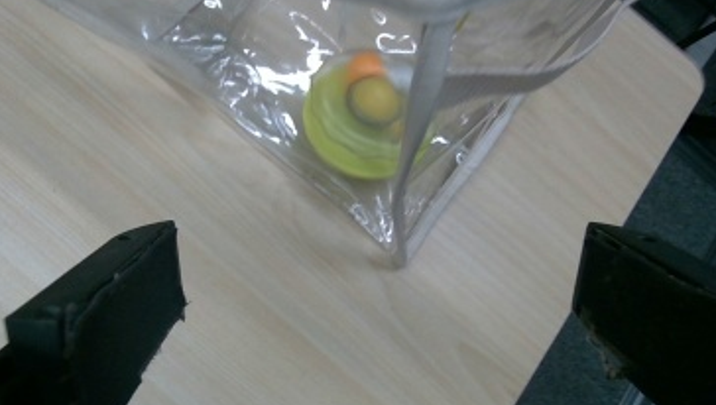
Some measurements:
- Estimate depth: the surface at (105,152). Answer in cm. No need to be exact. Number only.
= 28
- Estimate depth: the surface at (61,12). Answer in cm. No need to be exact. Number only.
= 29
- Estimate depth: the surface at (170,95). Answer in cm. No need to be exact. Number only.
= 30
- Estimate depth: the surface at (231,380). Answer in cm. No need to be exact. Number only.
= 27
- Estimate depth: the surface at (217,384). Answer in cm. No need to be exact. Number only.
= 26
